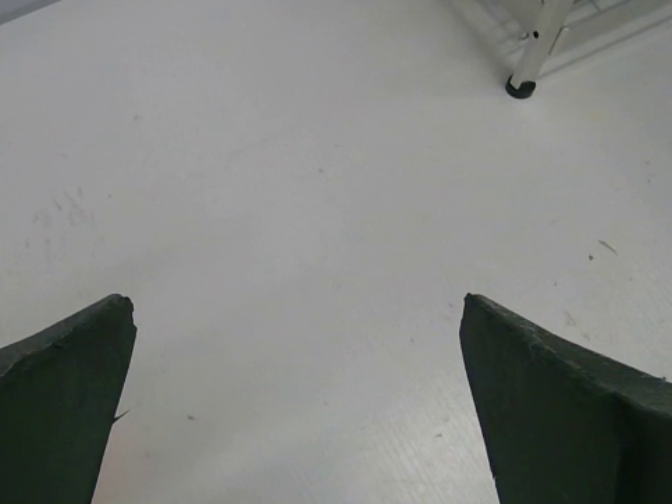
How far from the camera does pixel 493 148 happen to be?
44.7 centimetres

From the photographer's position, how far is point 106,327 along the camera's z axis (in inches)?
4.90

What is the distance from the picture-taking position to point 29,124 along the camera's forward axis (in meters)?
0.453

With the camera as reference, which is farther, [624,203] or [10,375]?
[624,203]

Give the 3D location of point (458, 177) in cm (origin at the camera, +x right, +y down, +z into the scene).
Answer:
(9.6, -5.9, 43.6)

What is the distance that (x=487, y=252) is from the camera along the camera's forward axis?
0.410 m

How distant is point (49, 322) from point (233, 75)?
256 mm

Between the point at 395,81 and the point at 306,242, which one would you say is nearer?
the point at 306,242

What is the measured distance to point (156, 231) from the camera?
413mm

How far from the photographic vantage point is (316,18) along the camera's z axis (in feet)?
1.654

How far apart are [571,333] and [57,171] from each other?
1.355ft

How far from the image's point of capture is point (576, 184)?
1.427 feet

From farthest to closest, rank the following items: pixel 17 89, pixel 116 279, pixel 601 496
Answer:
pixel 17 89
pixel 116 279
pixel 601 496

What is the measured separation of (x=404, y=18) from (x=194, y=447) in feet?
1.335

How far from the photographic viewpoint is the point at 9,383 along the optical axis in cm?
8.3

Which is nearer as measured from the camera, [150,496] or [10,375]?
[10,375]

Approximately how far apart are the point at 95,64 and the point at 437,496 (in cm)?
45.1

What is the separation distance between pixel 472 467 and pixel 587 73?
0.344 meters

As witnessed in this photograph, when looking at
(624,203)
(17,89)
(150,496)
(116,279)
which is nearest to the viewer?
(150,496)

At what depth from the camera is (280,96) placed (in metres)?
0.467

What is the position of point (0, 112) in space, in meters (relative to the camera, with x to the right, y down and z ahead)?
(-0.297, -0.124, 0.458)

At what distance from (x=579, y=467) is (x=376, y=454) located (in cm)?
28.1

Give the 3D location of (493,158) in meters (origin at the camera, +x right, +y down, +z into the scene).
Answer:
(0.125, -0.075, 0.444)
